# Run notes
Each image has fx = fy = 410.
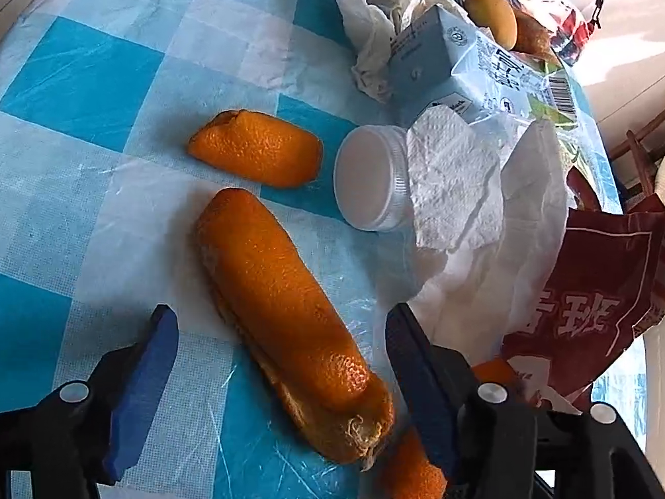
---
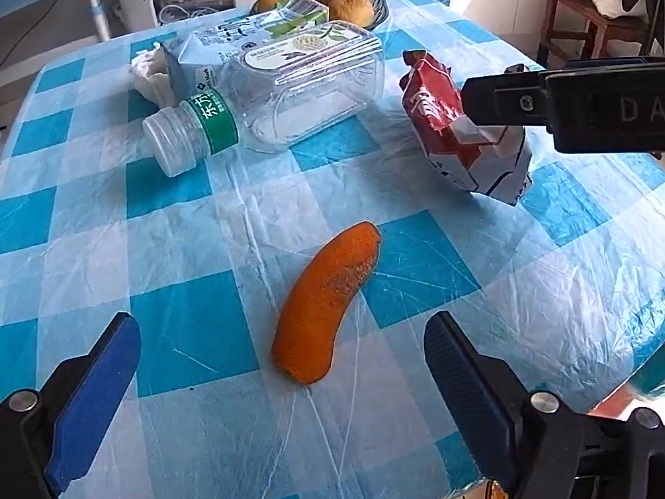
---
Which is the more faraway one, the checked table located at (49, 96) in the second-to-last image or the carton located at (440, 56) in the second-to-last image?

The carton

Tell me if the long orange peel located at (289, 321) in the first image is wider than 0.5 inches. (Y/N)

Y

